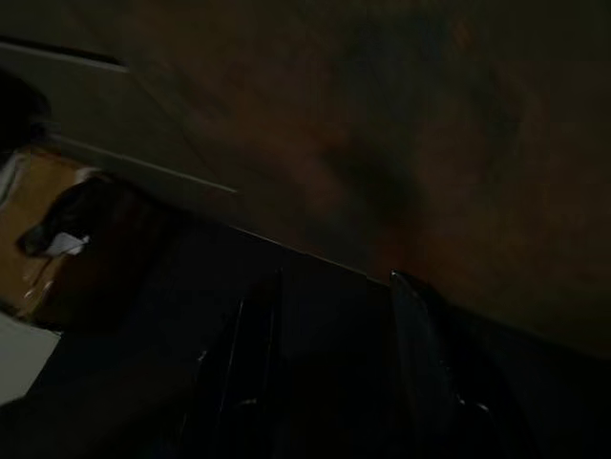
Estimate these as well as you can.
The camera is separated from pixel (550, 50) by eighteen centimetres.
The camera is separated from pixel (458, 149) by twenty-seven centimetres.
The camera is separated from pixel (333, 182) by forty-two centimetres.
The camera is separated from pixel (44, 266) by seventy-seven centimetres.
